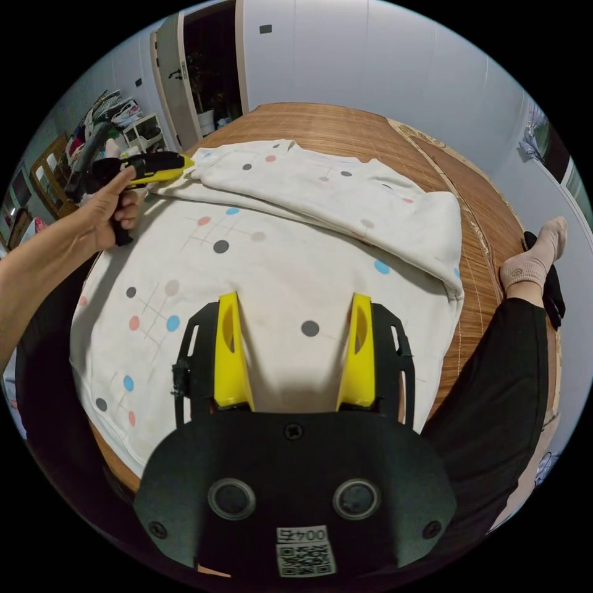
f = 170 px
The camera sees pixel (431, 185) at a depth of 37.7 centimeters.
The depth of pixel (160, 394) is 16.1 centimeters.
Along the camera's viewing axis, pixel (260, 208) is 28.4 centimeters out.
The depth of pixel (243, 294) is 22.1 centimeters.
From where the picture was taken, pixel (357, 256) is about 24.6 centimeters away.
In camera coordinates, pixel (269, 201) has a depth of 28.5 centimeters.
